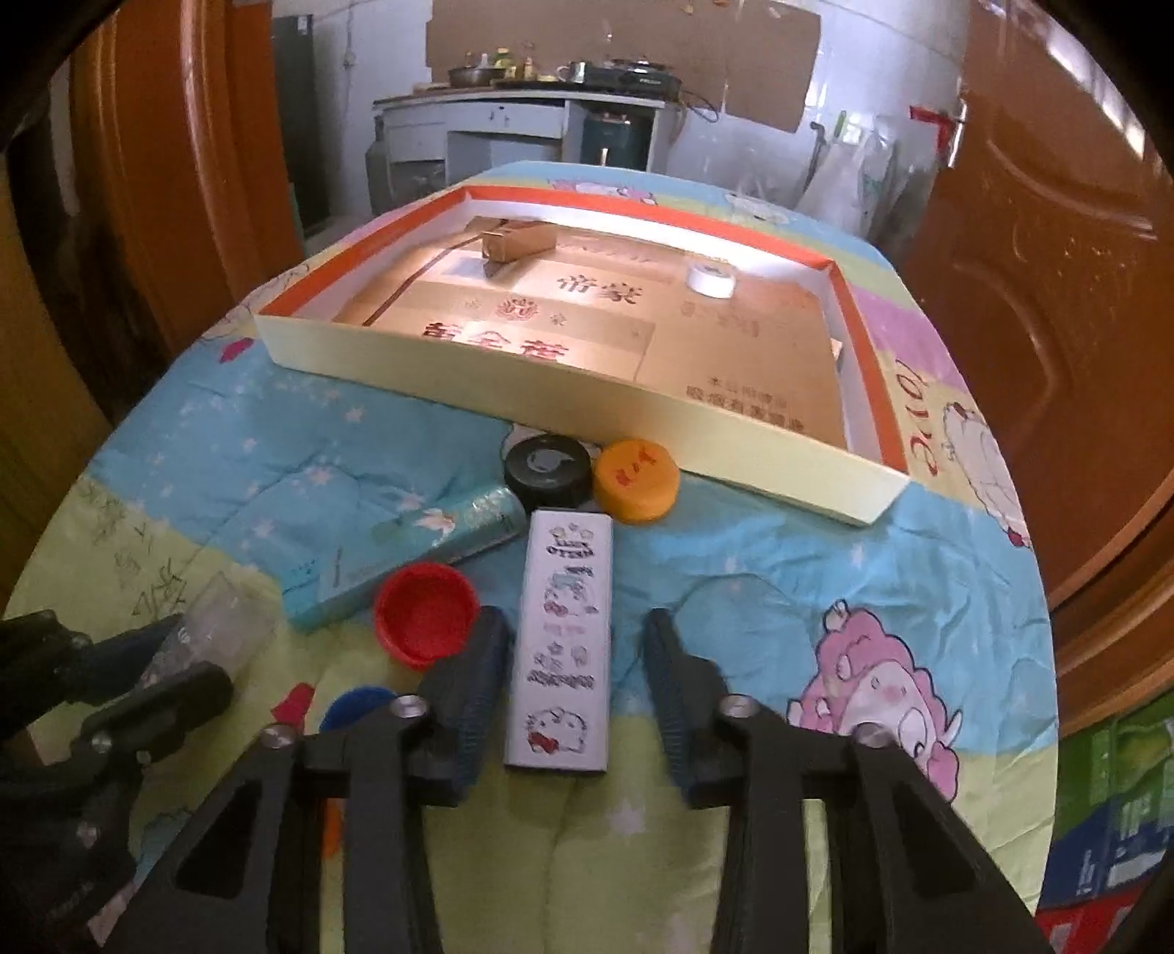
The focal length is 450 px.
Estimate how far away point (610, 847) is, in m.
0.091
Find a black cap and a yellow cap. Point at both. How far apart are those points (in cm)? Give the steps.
Black cap: pixel (548, 468), depth ~ 14.8 cm
Yellow cap: pixel (637, 475), depth ~ 15.0 cm
Gap across the image ~ 3.0 cm
Depth gap = 15.0 - 14.8 = 0.2 cm
Distance = sqrt(gap across the image**2 + depth gap**2) = sqrt(3.0**2 + 0.2**2) = 3.0 cm
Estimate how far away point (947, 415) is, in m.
0.218
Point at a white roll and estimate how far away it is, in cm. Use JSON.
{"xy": [711, 279], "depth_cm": 23.6}
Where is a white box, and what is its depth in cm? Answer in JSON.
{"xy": [560, 700], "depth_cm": 10.5}
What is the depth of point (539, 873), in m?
0.086
